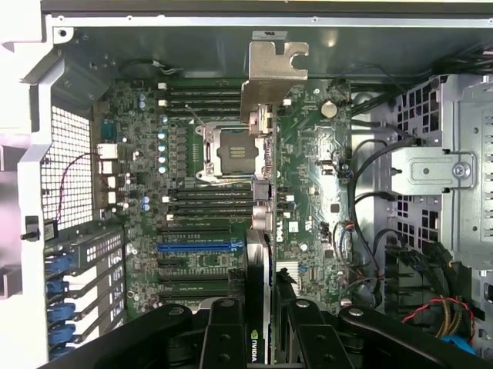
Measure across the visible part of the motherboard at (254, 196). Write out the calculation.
Real size: about 28.7 cm
Edge pixels: (110, 199), (345, 195)
Size in the image = sqrt((345 - 110)^2 + (199 - 195)^2) = 235 px
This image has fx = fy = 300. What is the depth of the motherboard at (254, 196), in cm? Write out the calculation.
Distance = focal length * real size / size in the image = 300 * 28.7 / 235 = 36.6 cm
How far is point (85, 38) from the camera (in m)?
0.245
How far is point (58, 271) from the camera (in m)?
0.258
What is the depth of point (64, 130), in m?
0.281
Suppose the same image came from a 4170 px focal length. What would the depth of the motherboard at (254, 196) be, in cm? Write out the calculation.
Distance = focal length * real size / size in the image = 4170 * 28.7 / 235 = 509.3 cm
